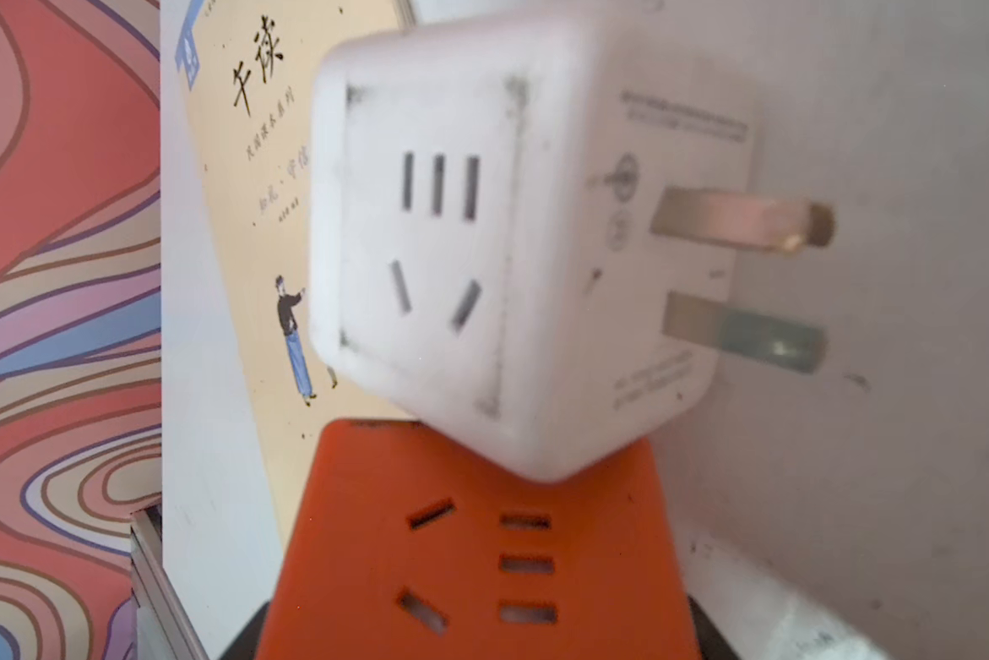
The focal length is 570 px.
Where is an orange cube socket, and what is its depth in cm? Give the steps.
Position in the image: (480, 589)
Edges: (267, 617), (690, 617)
Span in pixels = 690 - 267 = 423 px
Actual span ≈ 5.3 cm
Distance = focal length × actual span / span in pixels = 570 × 5.3 / 423 = 7.1 cm
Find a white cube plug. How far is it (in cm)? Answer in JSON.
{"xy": [480, 240], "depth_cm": 7.6}
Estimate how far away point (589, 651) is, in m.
0.07
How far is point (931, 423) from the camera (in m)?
0.09
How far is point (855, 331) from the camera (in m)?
0.09
